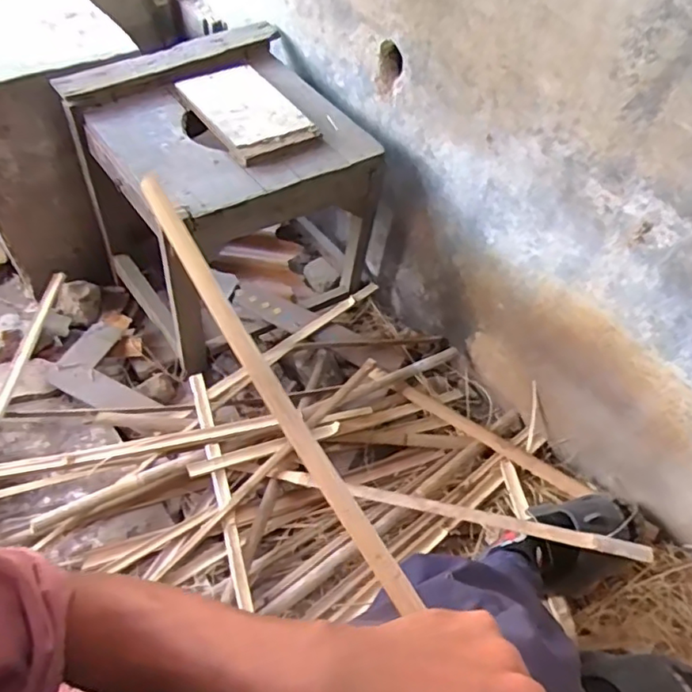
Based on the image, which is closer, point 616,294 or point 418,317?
point 616,294

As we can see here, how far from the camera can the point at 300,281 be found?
1409 mm

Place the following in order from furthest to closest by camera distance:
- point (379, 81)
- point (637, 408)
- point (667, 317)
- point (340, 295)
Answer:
1. point (340, 295)
2. point (379, 81)
3. point (637, 408)
4. point (667, 317)

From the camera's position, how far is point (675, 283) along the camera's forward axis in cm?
78.2

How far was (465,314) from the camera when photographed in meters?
1.174

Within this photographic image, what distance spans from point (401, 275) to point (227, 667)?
3.403ft

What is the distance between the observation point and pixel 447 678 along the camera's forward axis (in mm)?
275

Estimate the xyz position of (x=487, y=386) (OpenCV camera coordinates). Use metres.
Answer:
(0.291, 0.084, 1.212)

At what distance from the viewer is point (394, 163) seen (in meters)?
1.134

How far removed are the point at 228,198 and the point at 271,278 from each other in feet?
1.583

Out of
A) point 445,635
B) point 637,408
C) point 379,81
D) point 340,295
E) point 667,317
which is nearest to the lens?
point 445,635

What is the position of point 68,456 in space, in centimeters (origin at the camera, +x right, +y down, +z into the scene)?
(-47.1, 18.7, 99.8)

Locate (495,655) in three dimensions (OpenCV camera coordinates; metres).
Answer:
(0.073, 0.152, 0.288)

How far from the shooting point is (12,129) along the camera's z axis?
99.8cm

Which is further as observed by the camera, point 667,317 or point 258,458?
point 258,458

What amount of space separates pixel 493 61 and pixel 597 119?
192 mm

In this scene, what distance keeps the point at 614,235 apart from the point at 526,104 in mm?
223

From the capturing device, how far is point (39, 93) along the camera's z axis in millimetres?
947

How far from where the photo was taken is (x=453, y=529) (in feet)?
3.347

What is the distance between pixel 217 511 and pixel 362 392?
345mm

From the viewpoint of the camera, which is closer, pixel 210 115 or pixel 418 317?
pixel 210 115

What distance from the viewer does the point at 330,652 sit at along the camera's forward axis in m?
0.294

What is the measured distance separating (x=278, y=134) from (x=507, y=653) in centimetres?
92.1
